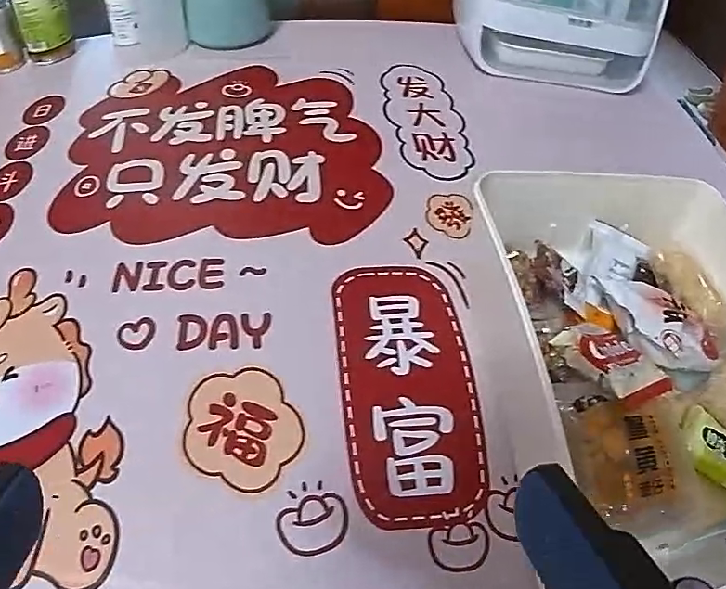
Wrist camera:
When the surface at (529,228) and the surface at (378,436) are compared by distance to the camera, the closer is the surface at (378,436).
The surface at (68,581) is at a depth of 0.283 m.
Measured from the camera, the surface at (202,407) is 0.371 m away.
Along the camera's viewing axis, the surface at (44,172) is 0.510 m out.
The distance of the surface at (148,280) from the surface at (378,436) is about 0.220 m.
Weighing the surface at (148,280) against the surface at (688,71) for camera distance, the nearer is the surface at (148,280).
